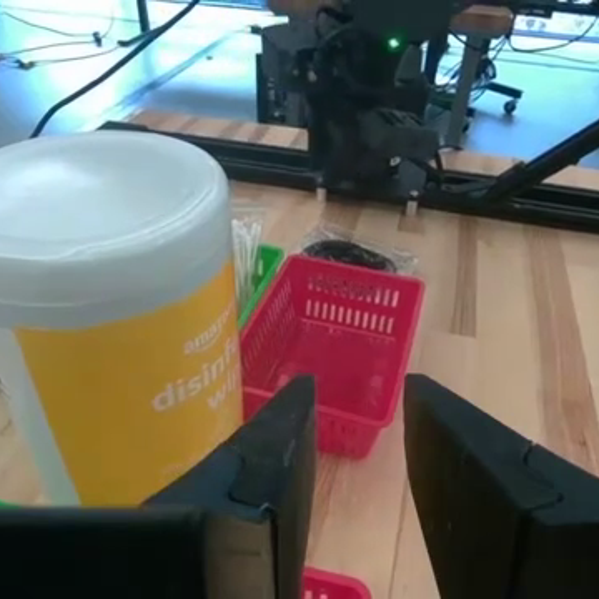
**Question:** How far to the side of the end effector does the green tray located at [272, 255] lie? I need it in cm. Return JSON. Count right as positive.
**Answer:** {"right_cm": -5.0}

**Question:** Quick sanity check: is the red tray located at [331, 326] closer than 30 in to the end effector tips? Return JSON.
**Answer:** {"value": true}

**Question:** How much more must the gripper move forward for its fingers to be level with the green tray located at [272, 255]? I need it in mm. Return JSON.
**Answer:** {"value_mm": 343}

